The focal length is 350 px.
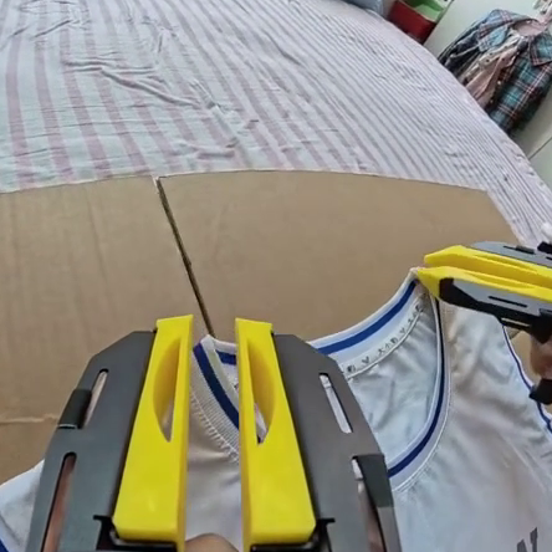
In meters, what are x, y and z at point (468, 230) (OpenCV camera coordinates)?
(0.351, -0.088, 0.598)

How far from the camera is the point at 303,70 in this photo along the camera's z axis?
0.73 metres

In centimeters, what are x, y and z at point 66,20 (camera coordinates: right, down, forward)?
(-37.8, -53.0, 51.3)

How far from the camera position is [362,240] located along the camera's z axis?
42.5 centimetres

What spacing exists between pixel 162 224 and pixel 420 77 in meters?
1.33

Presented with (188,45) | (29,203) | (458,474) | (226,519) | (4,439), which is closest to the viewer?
(4,439)

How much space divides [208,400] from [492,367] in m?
0.41

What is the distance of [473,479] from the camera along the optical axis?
0.33 metres

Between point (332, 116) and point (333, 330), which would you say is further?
point (332, 116)

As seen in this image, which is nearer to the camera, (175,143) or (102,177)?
(102,177)

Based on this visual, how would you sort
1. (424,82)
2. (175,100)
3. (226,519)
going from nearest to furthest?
(226,519), (175,100), (424,82)

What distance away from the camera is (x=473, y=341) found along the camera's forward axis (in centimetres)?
43.9

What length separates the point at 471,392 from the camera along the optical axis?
1.282ft

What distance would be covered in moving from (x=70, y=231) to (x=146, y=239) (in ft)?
0.22

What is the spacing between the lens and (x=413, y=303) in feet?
1.34

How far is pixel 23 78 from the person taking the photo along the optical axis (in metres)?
0.39

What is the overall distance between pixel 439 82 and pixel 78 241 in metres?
1.57

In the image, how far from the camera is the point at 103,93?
0.43 m

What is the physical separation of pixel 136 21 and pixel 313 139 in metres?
0.46

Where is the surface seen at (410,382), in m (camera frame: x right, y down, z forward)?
(0.146, 0.107, 0.350)

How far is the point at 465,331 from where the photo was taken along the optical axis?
1.450 ft

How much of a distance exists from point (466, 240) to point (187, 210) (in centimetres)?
48.5

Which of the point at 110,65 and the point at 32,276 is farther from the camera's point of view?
the point at 110,65
